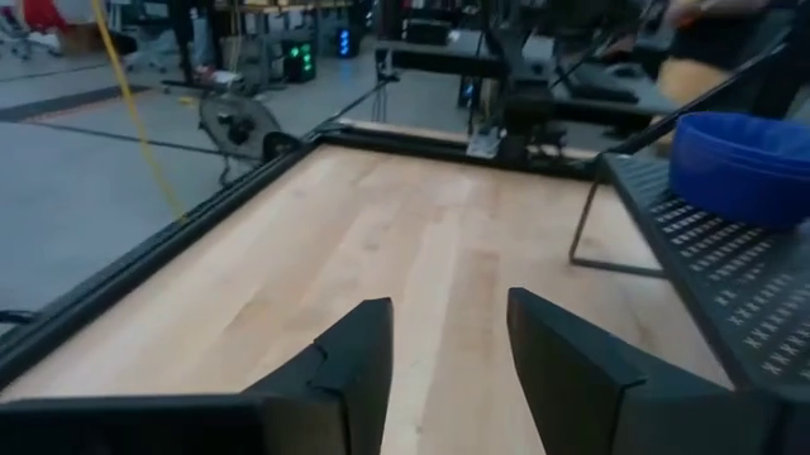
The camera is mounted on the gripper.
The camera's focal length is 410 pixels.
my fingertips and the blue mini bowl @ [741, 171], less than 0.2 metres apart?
no
